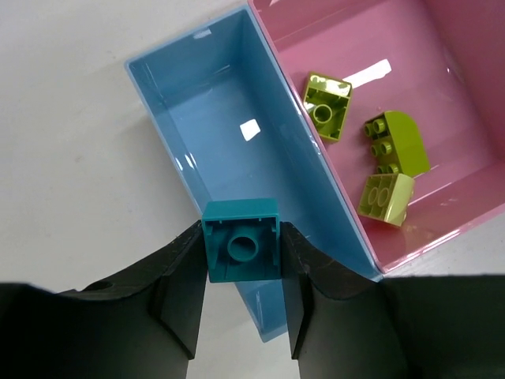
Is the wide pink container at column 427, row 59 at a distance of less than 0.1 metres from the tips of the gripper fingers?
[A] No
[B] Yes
A
